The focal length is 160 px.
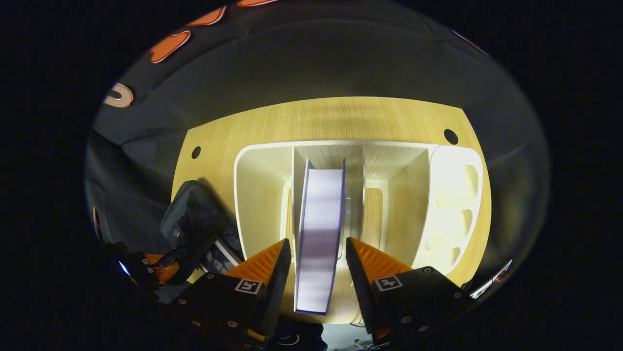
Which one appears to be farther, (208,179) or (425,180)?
(208,179)

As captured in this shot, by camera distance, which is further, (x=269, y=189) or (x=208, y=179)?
(x=208, y=179)

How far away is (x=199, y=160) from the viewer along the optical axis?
45.6 centimetres

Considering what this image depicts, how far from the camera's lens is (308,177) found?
0.12 meters

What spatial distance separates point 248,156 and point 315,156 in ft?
0.29

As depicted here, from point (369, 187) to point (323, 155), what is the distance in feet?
0.55

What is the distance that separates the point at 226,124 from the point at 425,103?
2.175 feet

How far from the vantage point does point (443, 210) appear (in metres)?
0.14

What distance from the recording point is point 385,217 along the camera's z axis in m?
0.29

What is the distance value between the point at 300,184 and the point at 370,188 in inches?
7.19

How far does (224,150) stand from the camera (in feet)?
1.42

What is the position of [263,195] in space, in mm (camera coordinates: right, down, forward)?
(-89, 30, 271)

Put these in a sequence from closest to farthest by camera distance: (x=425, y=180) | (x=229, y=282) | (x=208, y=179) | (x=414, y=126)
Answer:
(x=229, y=282) < (x=425, y=180) < (x=414, y=126) < (x=208, y=179)

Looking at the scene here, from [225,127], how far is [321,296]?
1.893ft

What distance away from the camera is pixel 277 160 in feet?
0.73

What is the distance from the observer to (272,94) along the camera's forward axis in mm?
350

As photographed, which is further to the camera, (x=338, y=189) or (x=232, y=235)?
(x=232, y=235)

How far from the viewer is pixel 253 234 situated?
23.6 cm

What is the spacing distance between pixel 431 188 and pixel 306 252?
0.509 feet

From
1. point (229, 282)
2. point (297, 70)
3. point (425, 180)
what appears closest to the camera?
point (229, 282)

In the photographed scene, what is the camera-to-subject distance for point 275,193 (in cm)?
31.8

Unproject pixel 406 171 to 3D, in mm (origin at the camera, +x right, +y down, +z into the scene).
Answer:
(146, -15, 213)

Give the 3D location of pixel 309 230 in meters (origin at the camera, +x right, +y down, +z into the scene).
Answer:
(-0.002, 0.041, 0.109)
